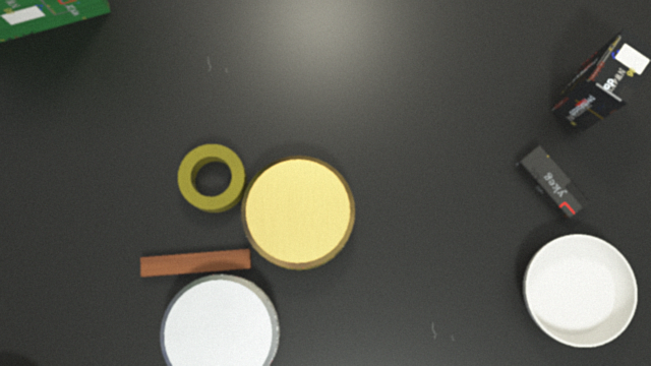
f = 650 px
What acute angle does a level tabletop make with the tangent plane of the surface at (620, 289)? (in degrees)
Roughly 66°

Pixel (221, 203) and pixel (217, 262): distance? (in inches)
Roughly 1.8 in

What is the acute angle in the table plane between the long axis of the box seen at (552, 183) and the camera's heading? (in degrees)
Roughly 40°

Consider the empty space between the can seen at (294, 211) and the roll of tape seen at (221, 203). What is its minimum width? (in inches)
Roughly 0.2 in

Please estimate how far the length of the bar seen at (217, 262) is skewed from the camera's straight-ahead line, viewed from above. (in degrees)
Roughly 84°

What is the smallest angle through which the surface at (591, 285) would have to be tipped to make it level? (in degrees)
Roughly 0°

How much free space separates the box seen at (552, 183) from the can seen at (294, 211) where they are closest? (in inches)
Roughly 5.3 in

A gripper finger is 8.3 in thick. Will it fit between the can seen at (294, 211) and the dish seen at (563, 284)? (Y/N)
N

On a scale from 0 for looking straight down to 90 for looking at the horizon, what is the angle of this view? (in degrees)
Roughly 10°

